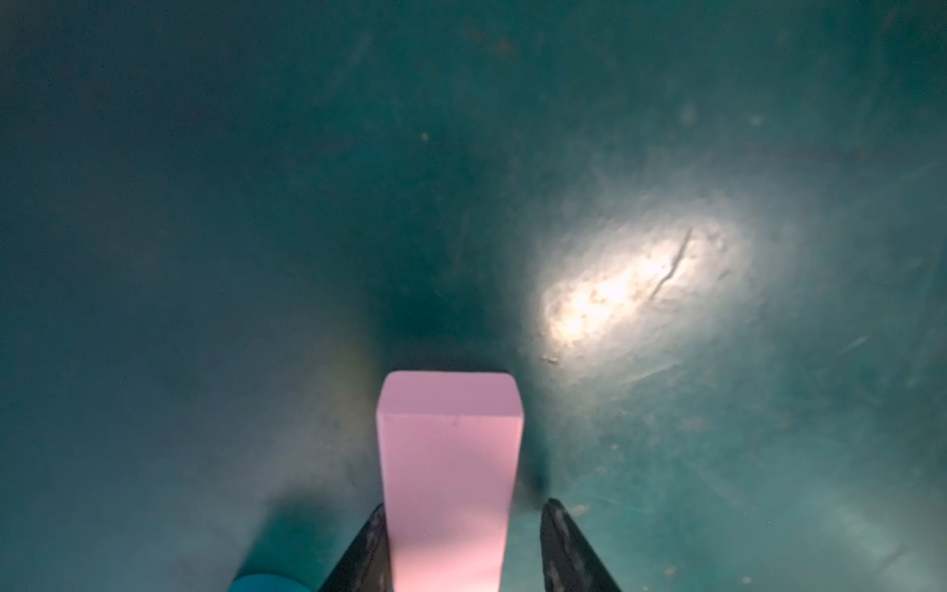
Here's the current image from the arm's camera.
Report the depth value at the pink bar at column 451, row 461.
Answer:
6.7 cm
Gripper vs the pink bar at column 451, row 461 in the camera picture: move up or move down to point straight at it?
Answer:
Up
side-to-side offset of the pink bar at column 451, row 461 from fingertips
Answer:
Left 0.3 cm
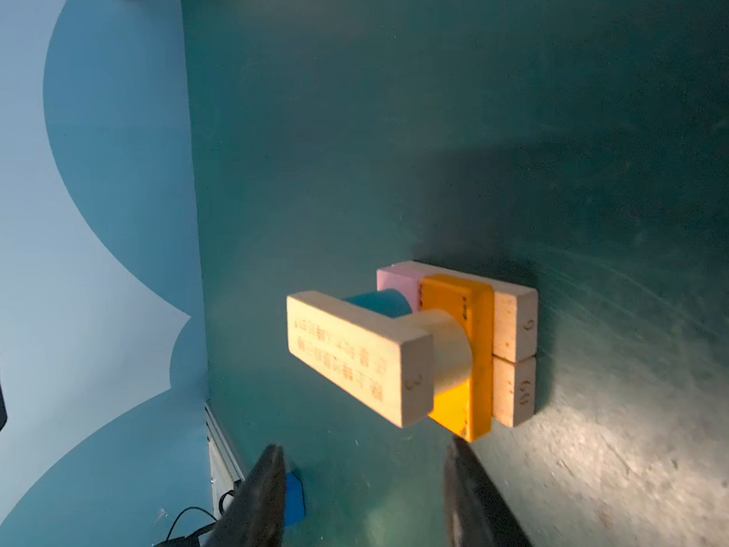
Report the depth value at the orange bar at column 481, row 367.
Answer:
15.2 cm
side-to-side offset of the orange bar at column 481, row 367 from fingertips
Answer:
Right 5.1 cm
